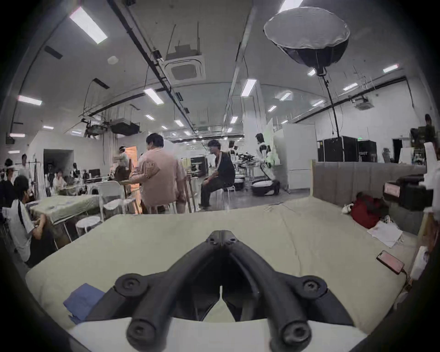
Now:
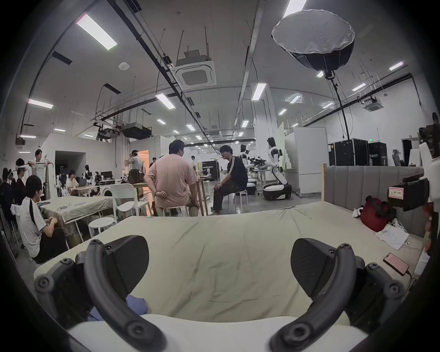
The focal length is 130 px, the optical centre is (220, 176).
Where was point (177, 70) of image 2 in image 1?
[166, 64]
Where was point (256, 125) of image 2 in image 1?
[245, 121]
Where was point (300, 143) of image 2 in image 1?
[289, 139]
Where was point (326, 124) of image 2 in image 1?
[315, 121]
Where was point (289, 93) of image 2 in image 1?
[279, 90]
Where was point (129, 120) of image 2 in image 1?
[117, 116]
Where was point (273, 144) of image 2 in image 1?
[262, 140]
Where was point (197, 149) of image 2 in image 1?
[186, 145]
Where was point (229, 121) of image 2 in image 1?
[218, 117]
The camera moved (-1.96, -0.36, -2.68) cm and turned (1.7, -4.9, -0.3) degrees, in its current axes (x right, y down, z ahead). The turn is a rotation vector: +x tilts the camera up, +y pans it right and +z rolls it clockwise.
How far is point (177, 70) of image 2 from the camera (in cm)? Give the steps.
Match in image 1: (166, 64)
Lens distortion: too large to triangulate
Estimated depth ≈ 227.0 cm
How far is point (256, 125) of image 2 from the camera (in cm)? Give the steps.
Match in image 1: (245, 121)
Lens distortion: small
Without the rotation = (245, 121) rotated by (-1.7, 4.9, 0.3) degrees = (257, 125)
Shift in x = 257 - 256 = 1 px, too small to triangulate
Estimated depth ≈ 581.8 cm
